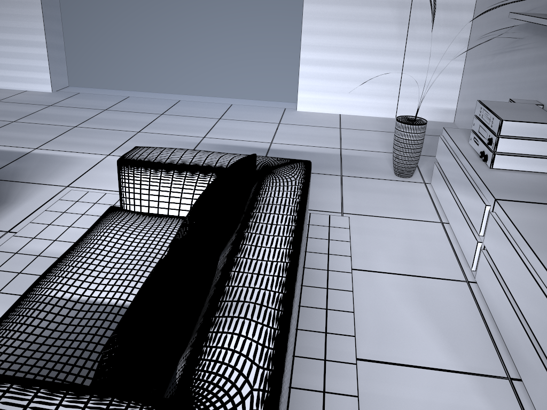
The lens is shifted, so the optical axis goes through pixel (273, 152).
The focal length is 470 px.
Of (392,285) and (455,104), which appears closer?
(392,285)

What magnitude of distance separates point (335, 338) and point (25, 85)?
4.97 meters

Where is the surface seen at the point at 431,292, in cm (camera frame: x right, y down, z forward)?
(74, 66, 221)

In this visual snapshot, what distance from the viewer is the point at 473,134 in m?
2.80

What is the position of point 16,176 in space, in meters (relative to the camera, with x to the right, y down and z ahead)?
(-1.77, 0.16, 3.23)

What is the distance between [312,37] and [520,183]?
298 centimetres

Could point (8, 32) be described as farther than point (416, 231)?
Yes

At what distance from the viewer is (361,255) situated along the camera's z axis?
2.49 m

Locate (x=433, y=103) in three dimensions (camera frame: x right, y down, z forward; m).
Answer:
(1.68, -0.51, 4.94)

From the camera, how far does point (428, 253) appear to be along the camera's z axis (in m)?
2.53

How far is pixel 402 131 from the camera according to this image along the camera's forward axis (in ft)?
11.0

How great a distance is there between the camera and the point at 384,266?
2402 mm

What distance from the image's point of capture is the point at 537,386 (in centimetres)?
157

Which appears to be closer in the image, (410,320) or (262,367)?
(262,367)

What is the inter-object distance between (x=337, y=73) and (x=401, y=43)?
71 centimetres

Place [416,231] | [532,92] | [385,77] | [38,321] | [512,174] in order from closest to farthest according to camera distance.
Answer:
1. [38,321]
2. [512,174]
3. [416,231]
4. [532,92]
5. [385,77]

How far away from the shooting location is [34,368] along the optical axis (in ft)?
4.28

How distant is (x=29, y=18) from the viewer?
518 cm

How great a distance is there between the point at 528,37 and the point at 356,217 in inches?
70.6

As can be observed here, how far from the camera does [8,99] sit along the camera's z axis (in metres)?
5.08

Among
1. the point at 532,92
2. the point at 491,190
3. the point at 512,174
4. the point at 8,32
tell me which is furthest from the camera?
the point at 8,32

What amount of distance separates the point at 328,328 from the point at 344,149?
2.24 metres

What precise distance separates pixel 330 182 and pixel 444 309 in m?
1.41
